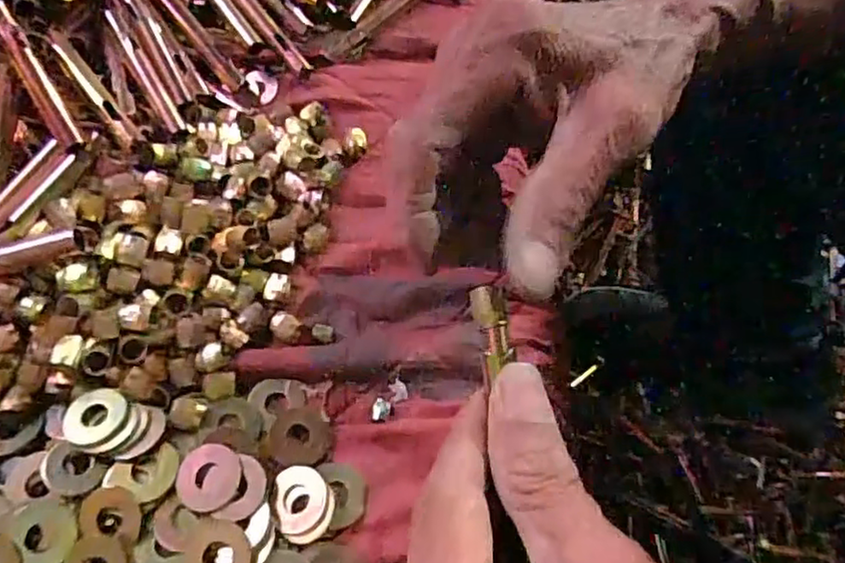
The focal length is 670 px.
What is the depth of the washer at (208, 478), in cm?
26.4
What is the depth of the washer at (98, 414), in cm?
27.2
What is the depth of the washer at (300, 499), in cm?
26.6
